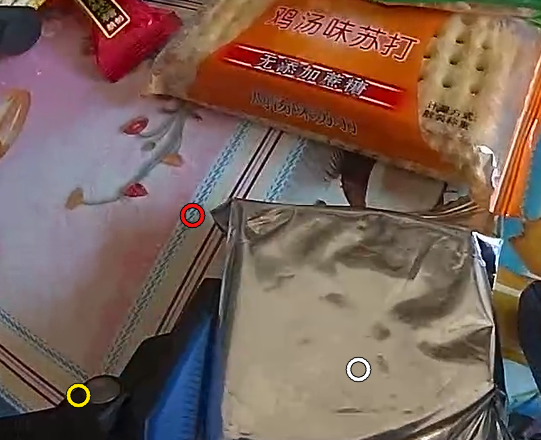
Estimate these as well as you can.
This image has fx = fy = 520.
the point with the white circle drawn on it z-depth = 92 millimetres
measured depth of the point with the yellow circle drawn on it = 81 millimetres
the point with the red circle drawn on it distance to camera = 149 millimetres
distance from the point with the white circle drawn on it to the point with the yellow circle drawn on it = 50 millimetres
